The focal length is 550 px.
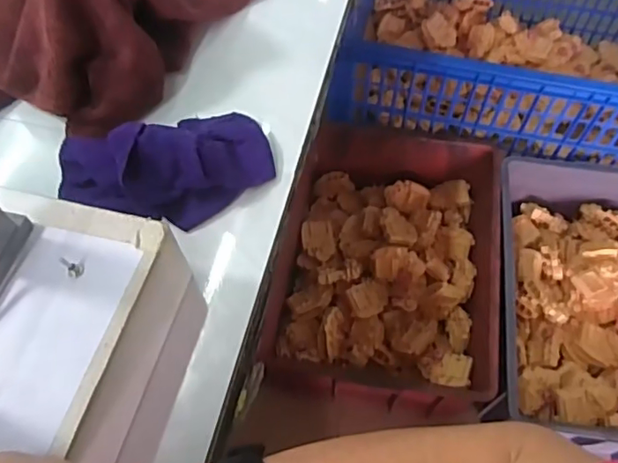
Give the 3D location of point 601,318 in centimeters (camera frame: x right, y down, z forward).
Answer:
(55.1, 16.4, 102.1)

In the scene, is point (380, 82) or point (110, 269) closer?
point (110, 269)

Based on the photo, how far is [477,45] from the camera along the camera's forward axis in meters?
1.419

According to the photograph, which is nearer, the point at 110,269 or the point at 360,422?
the point at 110,269

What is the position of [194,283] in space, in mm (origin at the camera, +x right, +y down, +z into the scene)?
(-83, 38, 405)

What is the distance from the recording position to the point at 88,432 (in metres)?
0.301

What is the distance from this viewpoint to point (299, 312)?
3.450 ft

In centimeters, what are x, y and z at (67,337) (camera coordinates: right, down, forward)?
(-13.6, 6.0, 31.6)

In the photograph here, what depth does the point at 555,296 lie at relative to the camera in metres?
1.070

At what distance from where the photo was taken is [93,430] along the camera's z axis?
0.305 metres

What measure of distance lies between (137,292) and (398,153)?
884mm

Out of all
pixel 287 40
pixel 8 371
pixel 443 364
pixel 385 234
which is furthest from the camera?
pixel 385 234

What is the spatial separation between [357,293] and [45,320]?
0.772 meters

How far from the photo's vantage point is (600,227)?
111.7 centimetres

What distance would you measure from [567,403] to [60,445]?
34.05 inches

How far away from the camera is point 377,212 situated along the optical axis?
1.114 m

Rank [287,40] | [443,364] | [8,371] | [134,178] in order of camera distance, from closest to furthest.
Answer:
[8,371] → [134,178] → [287,40] → [443,364]

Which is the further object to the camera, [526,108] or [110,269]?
[526,108]

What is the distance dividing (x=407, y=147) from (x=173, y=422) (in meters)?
0.883

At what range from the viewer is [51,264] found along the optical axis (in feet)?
1.105

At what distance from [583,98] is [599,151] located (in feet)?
0.567

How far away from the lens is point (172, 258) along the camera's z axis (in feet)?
1.192

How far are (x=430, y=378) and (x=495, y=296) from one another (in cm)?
18.8
